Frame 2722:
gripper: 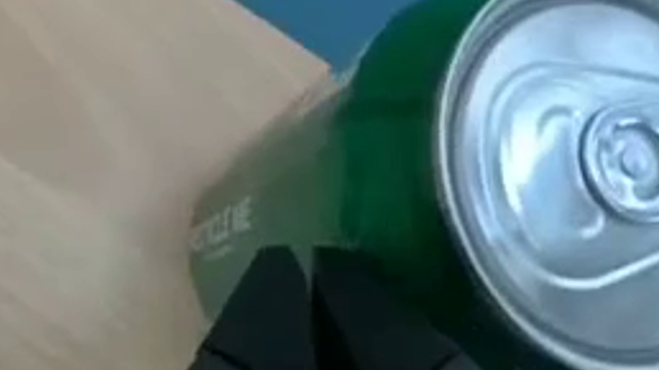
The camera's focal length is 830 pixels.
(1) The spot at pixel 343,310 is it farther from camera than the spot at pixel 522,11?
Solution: No
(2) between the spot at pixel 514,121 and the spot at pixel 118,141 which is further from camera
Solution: The spot at pixel 118,141
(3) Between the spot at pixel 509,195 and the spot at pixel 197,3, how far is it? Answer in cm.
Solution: Around 13.7 cm
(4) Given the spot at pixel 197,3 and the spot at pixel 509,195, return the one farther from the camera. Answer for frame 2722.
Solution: The spot at pixel 197,3
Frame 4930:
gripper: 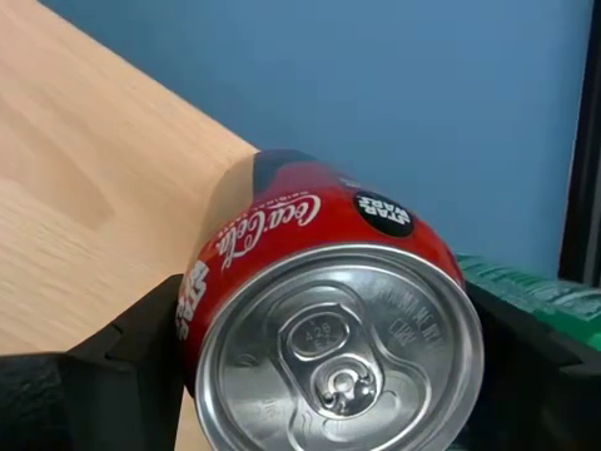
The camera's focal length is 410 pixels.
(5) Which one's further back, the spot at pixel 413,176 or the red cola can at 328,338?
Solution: The spot at pixel 413,176
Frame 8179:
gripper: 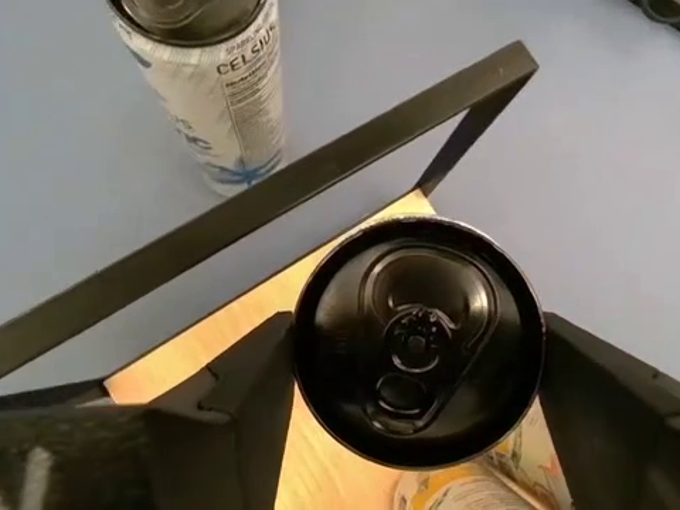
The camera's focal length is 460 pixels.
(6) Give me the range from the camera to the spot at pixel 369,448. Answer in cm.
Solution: Around 9.4 cm
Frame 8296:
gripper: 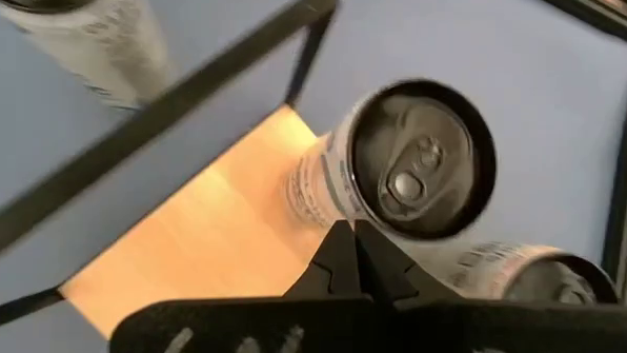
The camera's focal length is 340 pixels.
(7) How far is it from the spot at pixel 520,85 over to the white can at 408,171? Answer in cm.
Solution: Around 33.2 cm
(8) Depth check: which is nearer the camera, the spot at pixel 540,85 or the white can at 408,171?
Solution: The white can at 408,171
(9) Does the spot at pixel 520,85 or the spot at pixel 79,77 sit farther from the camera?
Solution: The spot at pixel 520,85
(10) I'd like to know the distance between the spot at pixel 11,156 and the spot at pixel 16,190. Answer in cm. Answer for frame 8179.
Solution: Around 2.2 cm
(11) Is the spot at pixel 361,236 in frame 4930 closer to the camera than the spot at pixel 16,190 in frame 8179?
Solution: Yes
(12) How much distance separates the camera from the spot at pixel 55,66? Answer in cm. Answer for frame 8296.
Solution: Around 27.1 cm
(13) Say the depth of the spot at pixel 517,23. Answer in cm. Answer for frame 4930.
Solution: Around 26.2 cm
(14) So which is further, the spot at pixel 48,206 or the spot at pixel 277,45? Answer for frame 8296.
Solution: The spot at pixel 277,45
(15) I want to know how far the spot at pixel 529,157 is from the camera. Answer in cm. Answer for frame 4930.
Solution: Around 27.2 cm
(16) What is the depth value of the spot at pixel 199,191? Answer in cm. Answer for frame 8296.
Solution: Around 24.1 cm
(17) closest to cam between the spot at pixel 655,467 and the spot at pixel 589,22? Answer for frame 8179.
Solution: The spot at pixel 655,467
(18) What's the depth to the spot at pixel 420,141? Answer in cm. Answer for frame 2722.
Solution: Around 10.1 cm
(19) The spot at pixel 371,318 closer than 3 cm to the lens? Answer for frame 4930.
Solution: No
